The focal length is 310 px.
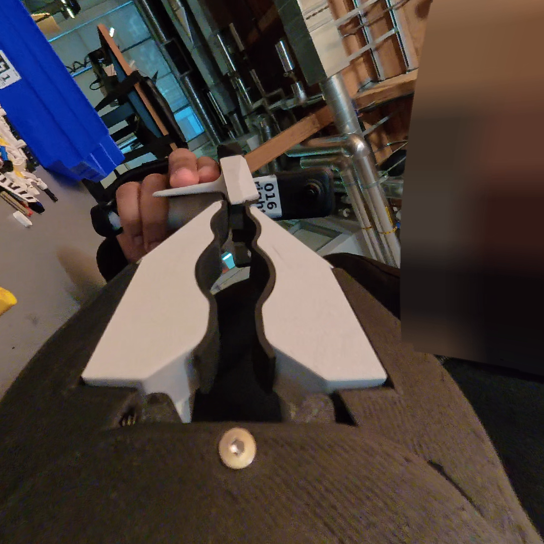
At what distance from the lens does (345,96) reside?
272.1 cm

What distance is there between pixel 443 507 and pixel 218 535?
0.105 ft

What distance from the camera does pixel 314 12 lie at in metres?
2.36

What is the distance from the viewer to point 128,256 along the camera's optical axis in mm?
269

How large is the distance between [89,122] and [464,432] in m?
0.49

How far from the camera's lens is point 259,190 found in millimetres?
282

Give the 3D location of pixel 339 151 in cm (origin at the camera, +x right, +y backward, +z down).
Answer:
(62.1, -287.7, -117.3)

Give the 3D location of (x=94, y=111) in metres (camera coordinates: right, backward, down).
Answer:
(-0.245, -0.379, -0.223)

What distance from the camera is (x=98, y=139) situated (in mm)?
391

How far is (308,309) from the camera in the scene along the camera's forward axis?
84 mm

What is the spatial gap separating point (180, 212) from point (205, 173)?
0.03 m

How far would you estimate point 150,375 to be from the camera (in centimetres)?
6.5

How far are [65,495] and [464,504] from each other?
0.188ft

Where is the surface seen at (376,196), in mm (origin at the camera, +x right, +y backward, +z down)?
(926, -2857, -723)

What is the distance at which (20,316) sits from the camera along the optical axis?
0.545 ft

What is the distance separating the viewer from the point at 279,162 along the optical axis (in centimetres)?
423.1

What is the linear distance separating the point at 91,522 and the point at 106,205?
0.24m
